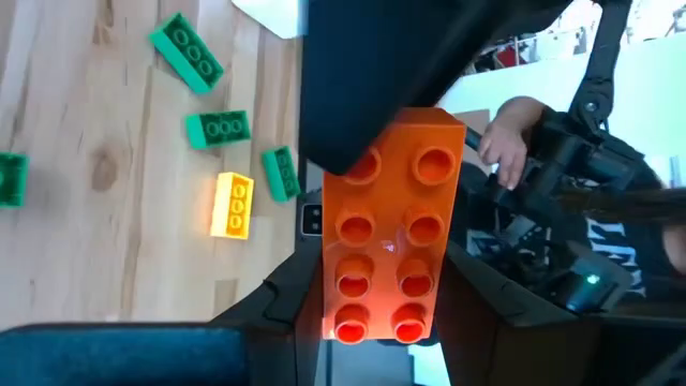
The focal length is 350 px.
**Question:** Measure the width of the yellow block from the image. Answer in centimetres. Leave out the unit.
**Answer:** 3.5

